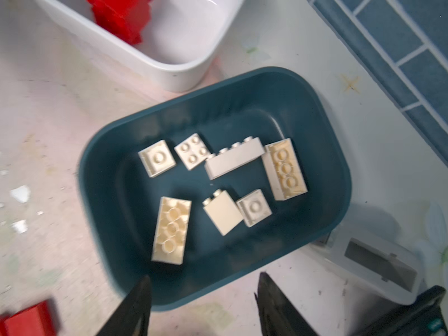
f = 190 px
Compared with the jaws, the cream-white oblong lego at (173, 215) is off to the left.
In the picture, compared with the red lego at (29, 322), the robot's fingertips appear higher.
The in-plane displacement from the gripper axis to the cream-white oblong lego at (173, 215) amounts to 3 cm left and 5 cm down.
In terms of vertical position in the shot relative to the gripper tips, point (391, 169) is further up.
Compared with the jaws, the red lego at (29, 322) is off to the left.
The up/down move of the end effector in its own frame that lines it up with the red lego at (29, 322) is 13 cm down.
